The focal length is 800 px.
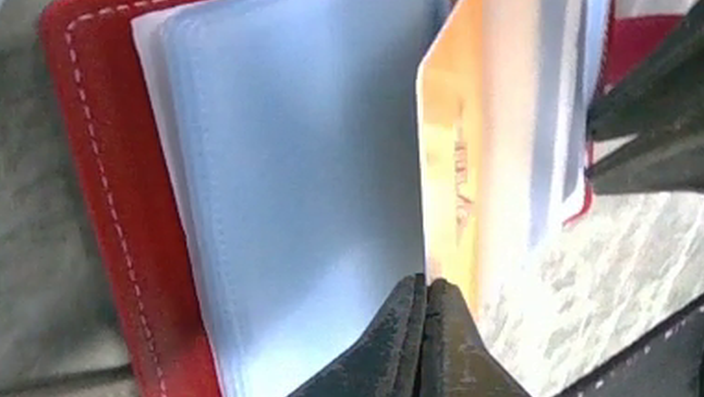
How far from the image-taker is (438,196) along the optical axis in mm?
146

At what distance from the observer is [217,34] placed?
0.449 ft

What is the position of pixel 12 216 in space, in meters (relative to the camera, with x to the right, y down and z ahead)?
(-0.054, 0.003, 0.136)

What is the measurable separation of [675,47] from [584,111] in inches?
1.43

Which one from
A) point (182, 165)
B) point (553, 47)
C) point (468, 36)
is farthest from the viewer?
point (553, 47)

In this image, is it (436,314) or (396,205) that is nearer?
(436,314)

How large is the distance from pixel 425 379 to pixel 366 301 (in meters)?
0.092

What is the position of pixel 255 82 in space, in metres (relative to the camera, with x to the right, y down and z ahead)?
(-0.016, -0.021, 0.145)

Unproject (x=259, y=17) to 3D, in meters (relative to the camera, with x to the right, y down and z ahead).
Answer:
(-0.015, -0.031, 0.141)

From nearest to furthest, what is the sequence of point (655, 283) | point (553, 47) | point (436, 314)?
point (436, 314), point (553, 47), point (655, 283)

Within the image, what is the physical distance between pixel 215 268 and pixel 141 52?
4.2cm

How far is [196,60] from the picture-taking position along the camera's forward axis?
0.136 meters

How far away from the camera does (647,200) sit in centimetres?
29.8

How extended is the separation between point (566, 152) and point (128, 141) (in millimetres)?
132

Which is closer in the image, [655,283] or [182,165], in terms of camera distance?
[182,165]

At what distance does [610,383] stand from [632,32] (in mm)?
170

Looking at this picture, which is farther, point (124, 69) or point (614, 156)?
point (614, 156)

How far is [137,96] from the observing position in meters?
0.137

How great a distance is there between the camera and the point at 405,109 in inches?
6.80

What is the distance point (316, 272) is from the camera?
172 mm

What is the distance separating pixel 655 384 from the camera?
37.4 cm

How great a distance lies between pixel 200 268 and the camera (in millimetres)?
153
